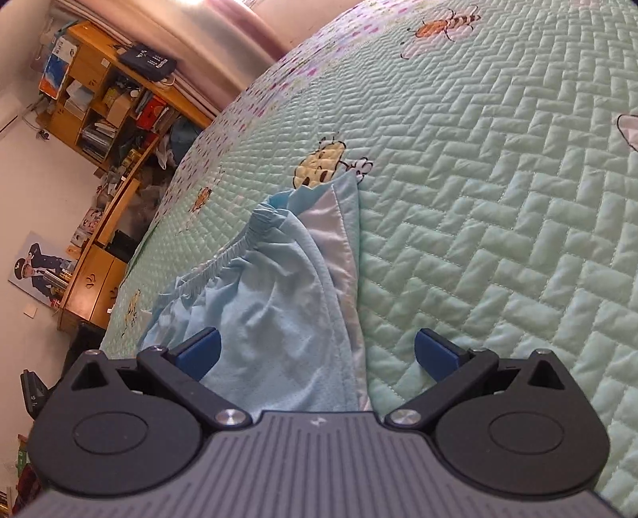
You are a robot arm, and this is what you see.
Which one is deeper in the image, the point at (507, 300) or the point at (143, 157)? That's the point at (143, 157).
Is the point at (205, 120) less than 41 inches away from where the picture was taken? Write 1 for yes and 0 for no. 0
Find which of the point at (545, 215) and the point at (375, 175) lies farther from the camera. Probably the point at (375, 175).
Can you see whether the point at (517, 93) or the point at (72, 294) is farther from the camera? The point at (72, 294), it's more distant.
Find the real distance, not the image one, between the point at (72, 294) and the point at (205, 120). It's about 56.9 inches.
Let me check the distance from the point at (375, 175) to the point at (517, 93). That's roughly 5.5 inches.
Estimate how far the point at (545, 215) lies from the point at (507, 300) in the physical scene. Estimated: 2.0 inches.
